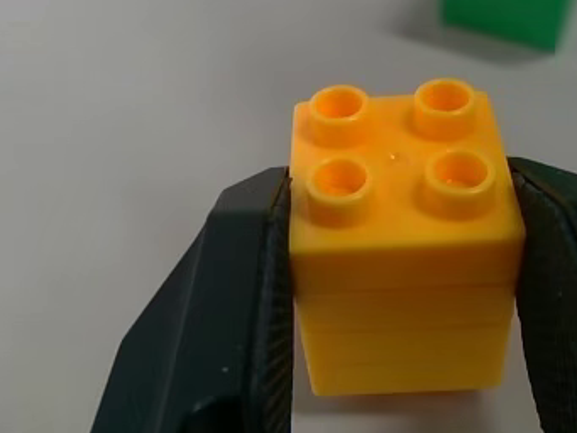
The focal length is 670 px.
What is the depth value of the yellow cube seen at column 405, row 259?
That's 8.5 centimetres.
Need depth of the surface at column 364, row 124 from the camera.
The depth is 9.7 centimetres.
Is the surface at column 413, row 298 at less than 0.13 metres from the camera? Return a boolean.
true
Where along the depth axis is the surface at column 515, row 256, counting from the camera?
I'd say 8.5 centimetres.
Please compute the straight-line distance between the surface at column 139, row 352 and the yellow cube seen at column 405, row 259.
3.5 centimetres
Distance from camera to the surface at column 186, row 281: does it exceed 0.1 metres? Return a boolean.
false
